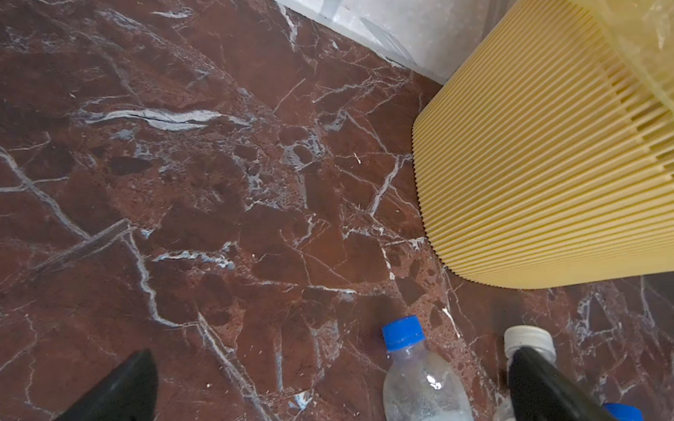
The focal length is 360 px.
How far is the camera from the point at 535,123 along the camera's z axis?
24.7cm

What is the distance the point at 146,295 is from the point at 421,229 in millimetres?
247

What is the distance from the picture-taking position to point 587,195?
0.226 m

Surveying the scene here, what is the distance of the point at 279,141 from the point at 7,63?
0.209 meters

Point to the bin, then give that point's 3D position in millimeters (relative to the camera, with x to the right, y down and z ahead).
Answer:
(599, 159), at (157, -30, 213)

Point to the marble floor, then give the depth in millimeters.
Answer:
[103,127], 267 millimeters

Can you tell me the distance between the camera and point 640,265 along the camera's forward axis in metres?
0.268

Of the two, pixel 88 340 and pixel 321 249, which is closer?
pixel 88 340

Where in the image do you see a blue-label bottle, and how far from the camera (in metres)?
(427,405), 0.260 metres

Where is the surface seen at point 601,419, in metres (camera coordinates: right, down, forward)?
(0.050, 0.036, 0.073)

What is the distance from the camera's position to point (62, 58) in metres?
0.269

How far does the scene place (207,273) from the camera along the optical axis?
0.266 metres

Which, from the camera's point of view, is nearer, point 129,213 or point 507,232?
point 129,213

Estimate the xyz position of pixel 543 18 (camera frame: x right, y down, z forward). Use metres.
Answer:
(0.147, -0.128, 0.242)

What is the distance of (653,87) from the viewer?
0.583 feet

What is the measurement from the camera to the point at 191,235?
27.0 centimetres

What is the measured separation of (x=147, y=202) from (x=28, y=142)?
0.283 ft

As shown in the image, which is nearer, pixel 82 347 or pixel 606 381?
pixel 82 347

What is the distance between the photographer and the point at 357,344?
0.983ft

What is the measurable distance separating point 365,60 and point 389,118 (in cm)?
7.8
